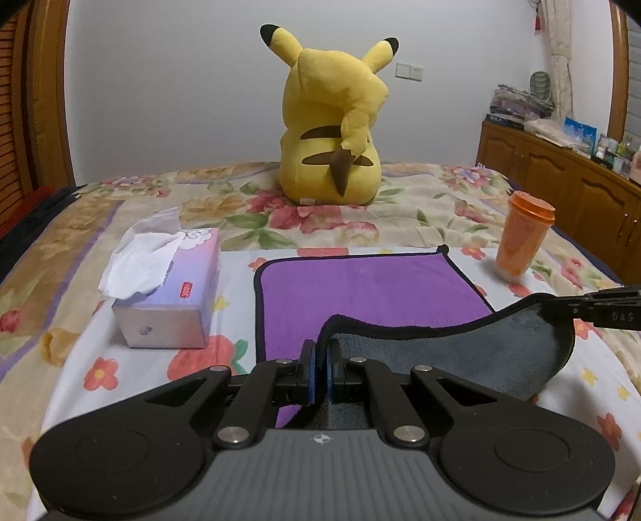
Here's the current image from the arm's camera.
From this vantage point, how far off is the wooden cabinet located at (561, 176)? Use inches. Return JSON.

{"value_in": 42.2}

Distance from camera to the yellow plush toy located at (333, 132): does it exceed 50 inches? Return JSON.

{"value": false}

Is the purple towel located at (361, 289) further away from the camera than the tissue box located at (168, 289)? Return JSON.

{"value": true}

